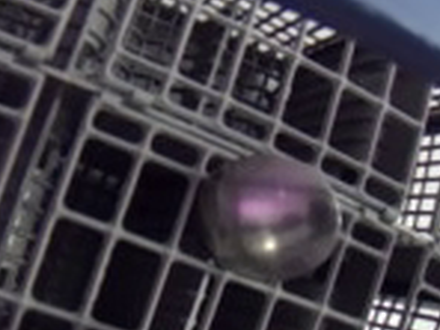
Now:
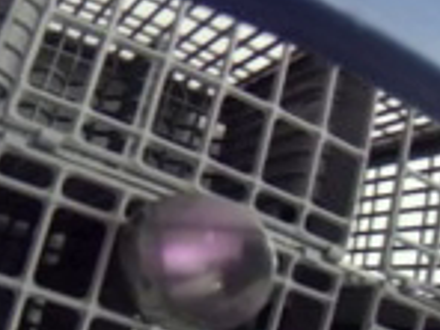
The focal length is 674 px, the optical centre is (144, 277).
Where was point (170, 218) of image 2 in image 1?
[247, 176]
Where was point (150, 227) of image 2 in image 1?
[228, 183]
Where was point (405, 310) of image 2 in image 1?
out of view
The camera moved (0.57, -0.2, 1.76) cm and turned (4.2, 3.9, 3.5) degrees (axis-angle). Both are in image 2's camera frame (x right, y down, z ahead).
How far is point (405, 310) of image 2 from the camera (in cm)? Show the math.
Same point in image 1: out of view, so can't triangulate
Depth by eye ≈ 17.1 cm
